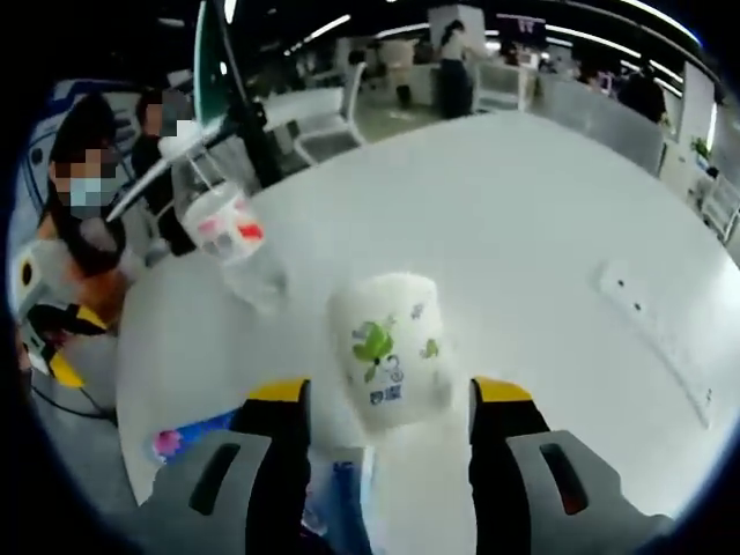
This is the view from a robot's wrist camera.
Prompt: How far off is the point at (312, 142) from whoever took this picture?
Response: 47 in

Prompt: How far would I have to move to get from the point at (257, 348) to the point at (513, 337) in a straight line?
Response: 8 in

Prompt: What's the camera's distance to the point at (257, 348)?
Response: 7 in

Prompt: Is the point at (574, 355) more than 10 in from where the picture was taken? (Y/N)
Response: N

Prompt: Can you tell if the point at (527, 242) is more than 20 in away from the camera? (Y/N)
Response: N

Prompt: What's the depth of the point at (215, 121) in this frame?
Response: 11 in

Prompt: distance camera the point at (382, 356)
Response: 4 in

